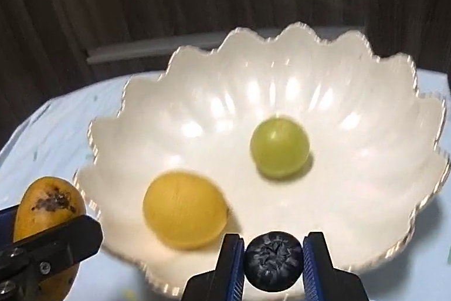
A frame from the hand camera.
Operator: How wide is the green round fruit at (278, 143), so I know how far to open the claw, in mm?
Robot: Around 46mm, I'd say.
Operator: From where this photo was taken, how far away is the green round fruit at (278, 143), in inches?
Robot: Roughly 10.9in from the viewpoint.
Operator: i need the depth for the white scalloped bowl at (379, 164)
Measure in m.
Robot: 0.283m or so.
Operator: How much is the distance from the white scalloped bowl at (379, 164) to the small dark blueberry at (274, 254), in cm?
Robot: Roughly 19.1cm in a straight line.
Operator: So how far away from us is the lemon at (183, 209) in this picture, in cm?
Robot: Roughly 22.9cm from the viewpoint.
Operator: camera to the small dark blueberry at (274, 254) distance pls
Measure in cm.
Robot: Maybe 11.3cm.
